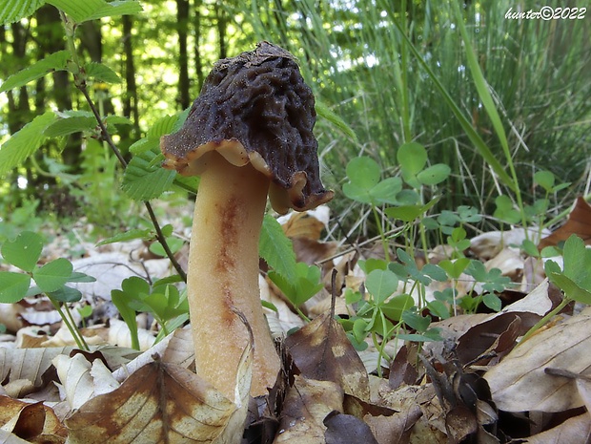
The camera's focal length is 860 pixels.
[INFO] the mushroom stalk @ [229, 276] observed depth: 30.3 centimetres
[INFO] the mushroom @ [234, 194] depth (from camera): 30.1 centimetres
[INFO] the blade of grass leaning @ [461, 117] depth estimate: 38.0 centimetres
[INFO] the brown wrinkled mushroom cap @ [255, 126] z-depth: 29.1 centimetres
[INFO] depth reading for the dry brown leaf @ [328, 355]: 29.0 centimetres
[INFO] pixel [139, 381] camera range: 23.7 centimetres
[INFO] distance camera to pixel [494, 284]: 35.4 centimetres
